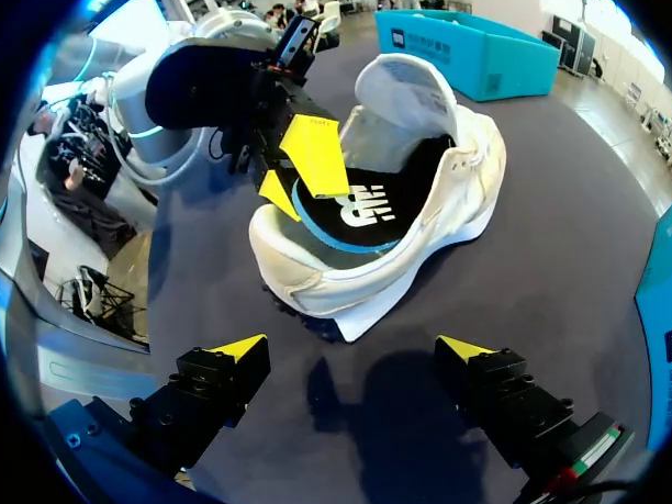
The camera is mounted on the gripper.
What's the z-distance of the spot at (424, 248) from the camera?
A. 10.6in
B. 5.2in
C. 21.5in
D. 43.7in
B. 5.2in
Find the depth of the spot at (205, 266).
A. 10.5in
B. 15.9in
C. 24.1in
A. 10.5in
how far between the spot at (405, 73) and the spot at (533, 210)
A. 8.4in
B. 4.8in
A. 8.4in
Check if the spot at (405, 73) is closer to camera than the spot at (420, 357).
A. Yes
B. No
A. Yes
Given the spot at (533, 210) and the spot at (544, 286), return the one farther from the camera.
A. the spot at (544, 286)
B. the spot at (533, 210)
B. the spot at (533, 210)
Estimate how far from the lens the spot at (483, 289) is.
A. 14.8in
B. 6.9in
B. 6.9in
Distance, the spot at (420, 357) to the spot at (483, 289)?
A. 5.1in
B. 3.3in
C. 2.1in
B. 3.3in
